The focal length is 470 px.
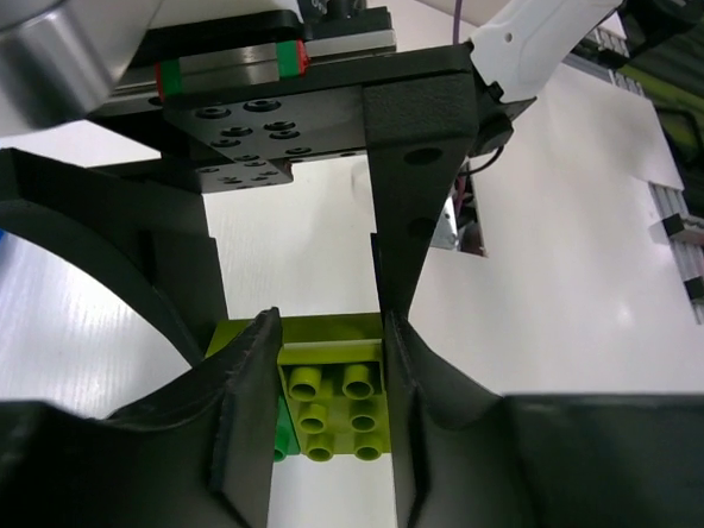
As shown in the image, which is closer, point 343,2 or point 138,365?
point 343,2

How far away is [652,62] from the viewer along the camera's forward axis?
2.90 metres

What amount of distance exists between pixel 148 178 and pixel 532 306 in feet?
1.56

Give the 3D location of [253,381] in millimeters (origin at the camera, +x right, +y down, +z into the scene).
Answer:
(-21, 26, 101)

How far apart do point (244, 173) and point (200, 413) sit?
0.10 metres

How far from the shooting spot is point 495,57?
1.214 ft

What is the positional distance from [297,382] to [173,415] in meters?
0.07

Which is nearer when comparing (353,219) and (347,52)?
(347,52)

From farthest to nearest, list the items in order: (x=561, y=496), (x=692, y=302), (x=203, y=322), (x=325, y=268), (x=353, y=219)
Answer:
(x=692, y=302) > (x=353, y=219) > (x=325, y=268) > (x=203, y=322) > (x=561, y=496)

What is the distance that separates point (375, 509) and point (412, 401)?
34.4 cm

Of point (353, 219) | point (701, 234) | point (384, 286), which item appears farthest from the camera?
point (701, 234)

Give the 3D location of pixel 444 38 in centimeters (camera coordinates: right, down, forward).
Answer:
(13.2, -32.3, 66.6)

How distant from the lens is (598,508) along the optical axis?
28mm

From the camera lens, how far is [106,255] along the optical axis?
12.8 cm

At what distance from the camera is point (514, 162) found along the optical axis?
0.62m

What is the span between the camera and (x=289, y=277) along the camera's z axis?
42.4 cm

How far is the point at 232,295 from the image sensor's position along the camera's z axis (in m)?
0.40

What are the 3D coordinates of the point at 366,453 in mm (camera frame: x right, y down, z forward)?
(5, 64, 156)

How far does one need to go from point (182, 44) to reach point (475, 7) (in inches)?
28.09

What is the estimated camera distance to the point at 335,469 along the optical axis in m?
0.38

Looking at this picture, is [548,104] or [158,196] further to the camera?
[548,104]

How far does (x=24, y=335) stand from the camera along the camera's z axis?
0.32m

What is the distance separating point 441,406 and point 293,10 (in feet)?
0.26
